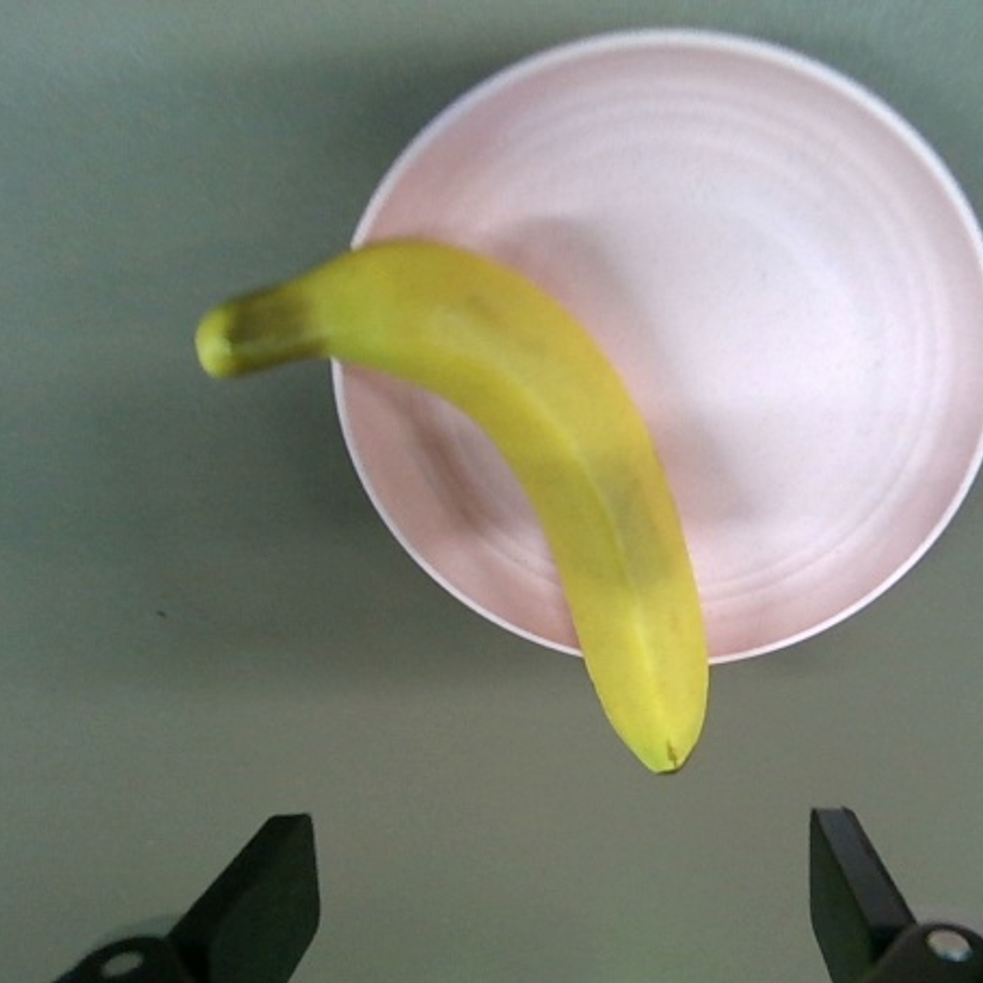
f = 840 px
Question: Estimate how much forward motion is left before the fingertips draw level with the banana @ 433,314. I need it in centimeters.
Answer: Approx. 7.3 centimeters.

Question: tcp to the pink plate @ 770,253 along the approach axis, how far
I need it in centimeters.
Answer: I'd say 9.4 centimeters.

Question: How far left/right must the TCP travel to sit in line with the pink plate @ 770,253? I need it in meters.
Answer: About 0.056 meters to the right, I think.

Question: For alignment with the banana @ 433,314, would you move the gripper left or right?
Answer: Hmm, left.

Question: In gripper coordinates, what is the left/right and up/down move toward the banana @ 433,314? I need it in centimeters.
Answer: Shift 3.8 centimeters to the left and 10.8 centimeters up.

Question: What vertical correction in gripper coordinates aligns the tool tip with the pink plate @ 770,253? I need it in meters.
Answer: It's 0.128 meters up in the gripper's frame.

